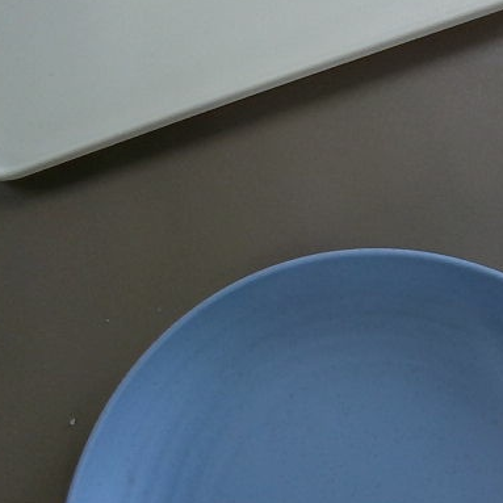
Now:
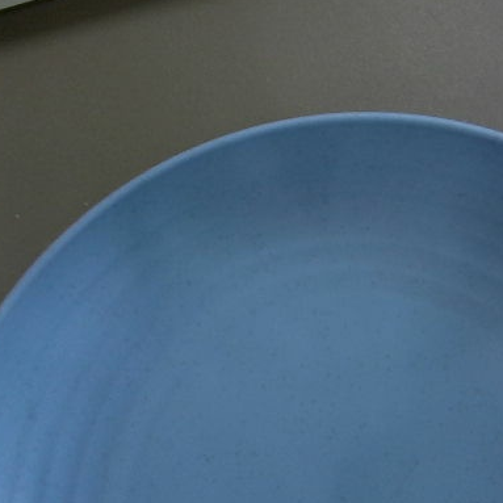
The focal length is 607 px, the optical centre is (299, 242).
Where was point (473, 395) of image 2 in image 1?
[464, 460]
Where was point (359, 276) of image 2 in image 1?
[372, 366]
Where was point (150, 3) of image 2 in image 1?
[200, 140]
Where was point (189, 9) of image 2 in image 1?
[232, 145]
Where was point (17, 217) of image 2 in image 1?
[109, 320]
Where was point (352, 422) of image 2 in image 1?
[371, 482]
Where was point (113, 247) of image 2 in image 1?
[185, 357]
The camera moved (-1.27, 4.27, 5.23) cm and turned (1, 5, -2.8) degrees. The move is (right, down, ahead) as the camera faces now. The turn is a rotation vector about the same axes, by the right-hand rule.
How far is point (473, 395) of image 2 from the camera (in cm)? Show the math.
Match in image 1: (464, 460)
Lens distortion: small
With the camera's turn undone = (464, 460) rotated by (-1, -5, 2.8) degrees = (398, 474)
Shift in y = 474 - 395 = 79 px
Pixels from centre = 474 - 242 = 232 px
Depth = (focal length * move down - pixels from centre * move ahead) / shift = (607 * 4.27 - 232 * 5.23) / 79 = (2591.89 - 1213.36) / 79 = 1378.53 / 79 = 17.4 cm
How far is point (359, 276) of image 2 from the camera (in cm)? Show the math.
Match in image 1: (372, 366)
Lens distortion: small
With the camera's turn undone = (372, 366) rotated by (-1, -5, 2.8) degrees = (313, 378)
Shift in y = 378 - 276 = 102 px
Pixels from centre = 378 - 242 = 136 px
Depth = (focal length * move down - pixels from centre * move ahead) / shift = (607 * 4.27 - 136 * 5.23) / 102 = (2591.89 - 711.28) / 102 = 1880.61 / 102 = 18.4 cm
